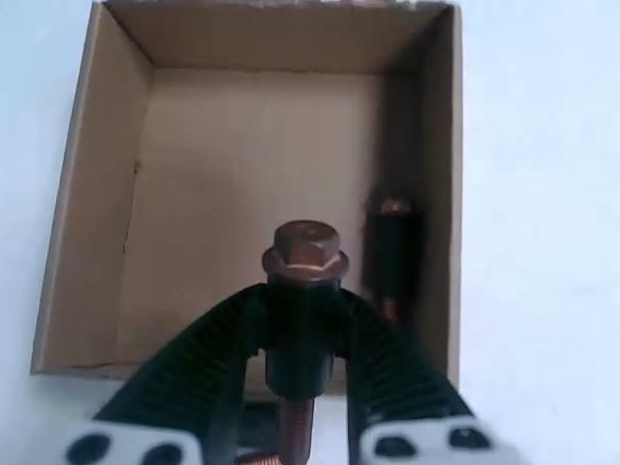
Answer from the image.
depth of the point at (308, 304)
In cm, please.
11.9cm
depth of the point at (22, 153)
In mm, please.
241mm
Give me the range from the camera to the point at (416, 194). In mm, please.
224mm
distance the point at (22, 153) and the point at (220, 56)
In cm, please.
11.8cm
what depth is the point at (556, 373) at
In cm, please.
21.0cm
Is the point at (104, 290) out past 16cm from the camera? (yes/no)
yes
